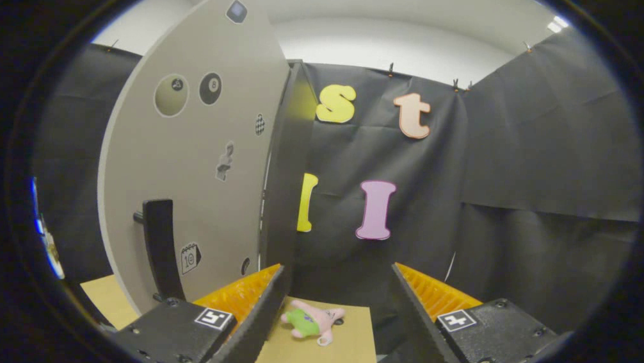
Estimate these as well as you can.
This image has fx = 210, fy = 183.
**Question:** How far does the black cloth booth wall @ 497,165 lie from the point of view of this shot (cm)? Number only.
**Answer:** 52.1

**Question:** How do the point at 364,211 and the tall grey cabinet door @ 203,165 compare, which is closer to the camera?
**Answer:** tall grey cabinet door @ 203,165

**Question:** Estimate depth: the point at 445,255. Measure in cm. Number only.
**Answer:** 76.2

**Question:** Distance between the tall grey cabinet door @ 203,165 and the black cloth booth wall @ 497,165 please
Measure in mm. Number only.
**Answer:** 816

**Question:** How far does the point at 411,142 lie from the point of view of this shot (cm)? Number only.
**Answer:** 85.6

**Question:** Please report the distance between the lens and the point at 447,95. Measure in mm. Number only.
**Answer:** 820

